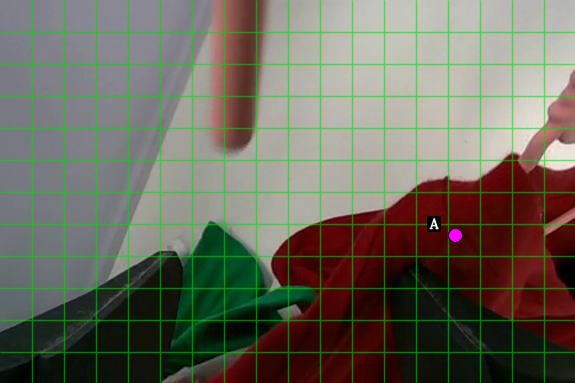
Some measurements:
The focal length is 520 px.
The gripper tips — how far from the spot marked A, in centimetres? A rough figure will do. 5
